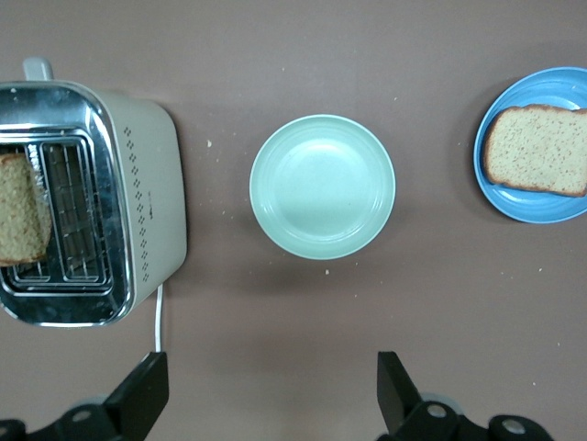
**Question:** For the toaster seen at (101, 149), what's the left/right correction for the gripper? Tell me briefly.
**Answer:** 6.8 in left to line up with the toaster.

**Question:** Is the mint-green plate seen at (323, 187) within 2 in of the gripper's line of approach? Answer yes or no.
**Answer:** No

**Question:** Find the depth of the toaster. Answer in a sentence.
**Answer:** I'd say 13.0 in.

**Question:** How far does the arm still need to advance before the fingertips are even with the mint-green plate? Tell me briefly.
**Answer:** 13.6 in.

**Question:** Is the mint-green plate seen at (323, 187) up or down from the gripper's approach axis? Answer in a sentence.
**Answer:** It's up.

